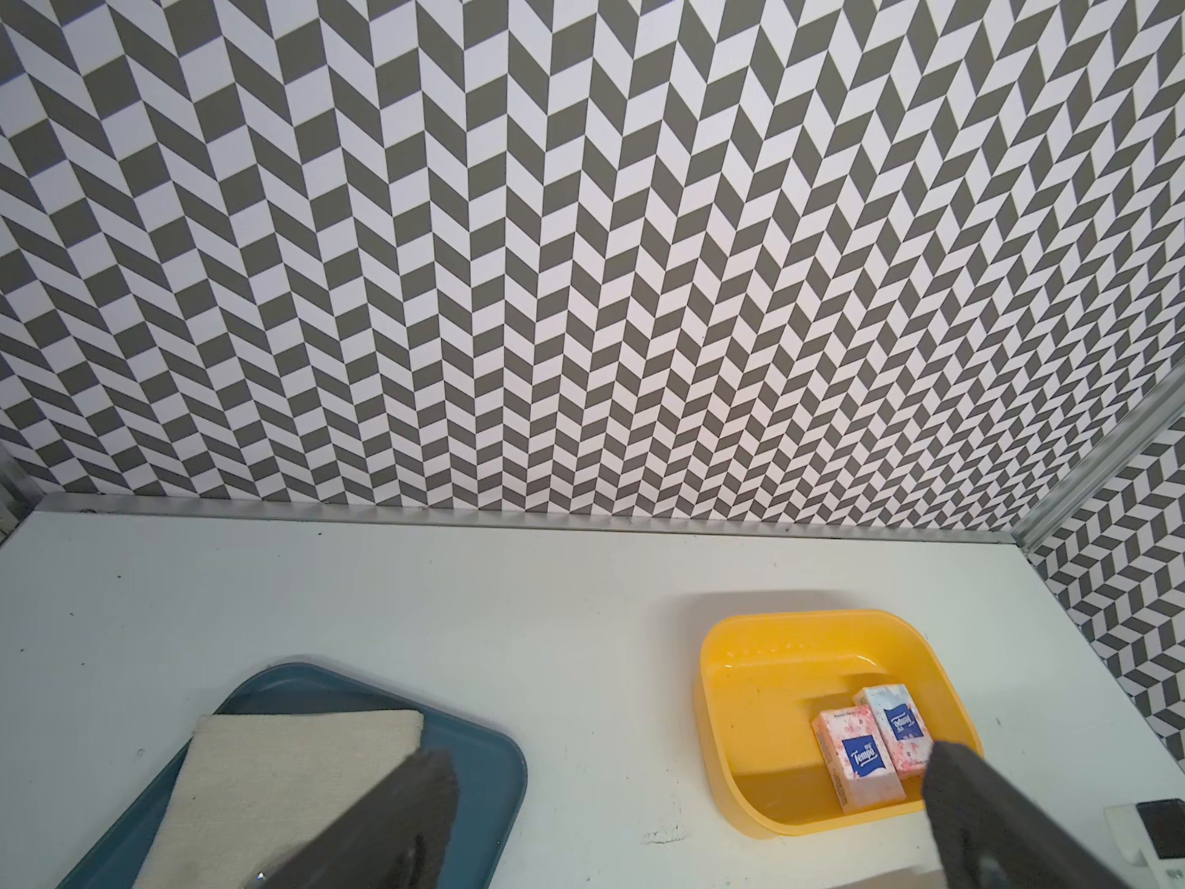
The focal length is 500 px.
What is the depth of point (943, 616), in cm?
61.4
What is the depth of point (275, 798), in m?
0.332
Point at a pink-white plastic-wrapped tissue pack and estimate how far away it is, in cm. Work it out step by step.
Location: (853, 748)
Edge pixels: (828, 768), (884, 747)
Size in the image = √((884 − 828)² + (768 − 747)²) = 60 px
Actual size ≈ 5.3 cm
Depth = focal length × actual size / size in the image = 500 × 5.3 / 60 = 44.2 cm
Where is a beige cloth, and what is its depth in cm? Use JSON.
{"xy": [275, 773], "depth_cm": 33.9}
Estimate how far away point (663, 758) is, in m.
0.422
